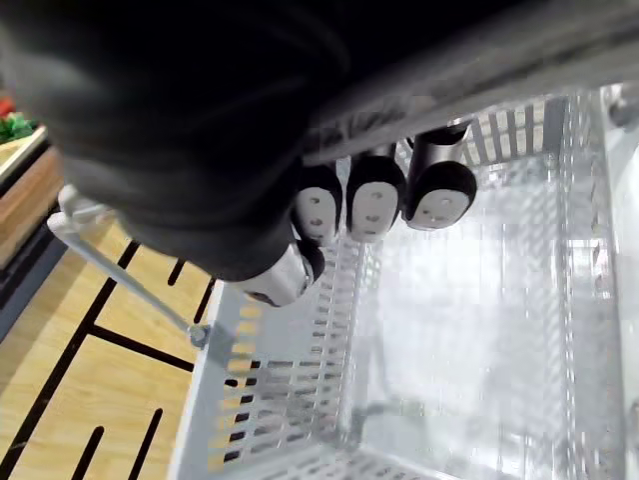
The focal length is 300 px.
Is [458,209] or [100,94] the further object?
[458,209]

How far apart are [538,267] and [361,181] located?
0.885 feet

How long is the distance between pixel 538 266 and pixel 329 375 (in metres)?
0.230

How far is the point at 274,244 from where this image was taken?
0.078m

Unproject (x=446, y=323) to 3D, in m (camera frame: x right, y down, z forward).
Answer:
(0.138, 0.074, 0.308)

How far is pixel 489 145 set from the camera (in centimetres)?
31.0

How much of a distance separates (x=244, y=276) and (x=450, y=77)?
6.5 cm

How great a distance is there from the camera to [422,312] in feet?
1.055

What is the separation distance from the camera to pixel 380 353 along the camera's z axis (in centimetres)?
33.0

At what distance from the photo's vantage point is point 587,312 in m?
0.231

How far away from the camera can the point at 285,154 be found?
61 millimetres

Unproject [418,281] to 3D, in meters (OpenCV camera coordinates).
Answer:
(0.118, 0.033, 0.332)

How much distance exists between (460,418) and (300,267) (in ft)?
0.885

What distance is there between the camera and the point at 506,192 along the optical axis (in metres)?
0.314

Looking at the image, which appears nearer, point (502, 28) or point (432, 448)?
point (502, 28)

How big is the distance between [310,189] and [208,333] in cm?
17.3

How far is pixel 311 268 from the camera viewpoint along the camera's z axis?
0.115m

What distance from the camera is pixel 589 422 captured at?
0.679 feet

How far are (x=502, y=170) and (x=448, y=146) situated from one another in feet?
0.923

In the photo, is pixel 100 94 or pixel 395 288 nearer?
pixel 100 94

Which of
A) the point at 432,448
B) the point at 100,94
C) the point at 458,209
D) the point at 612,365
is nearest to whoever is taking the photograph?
the point at 100,94

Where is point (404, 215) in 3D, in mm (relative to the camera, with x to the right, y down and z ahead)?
(35, -14, 114)

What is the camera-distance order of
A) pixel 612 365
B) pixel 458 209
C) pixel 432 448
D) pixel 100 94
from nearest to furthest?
pixel 100 94 < pixel 458 209 < pixel 612 365 < pixel 432 448
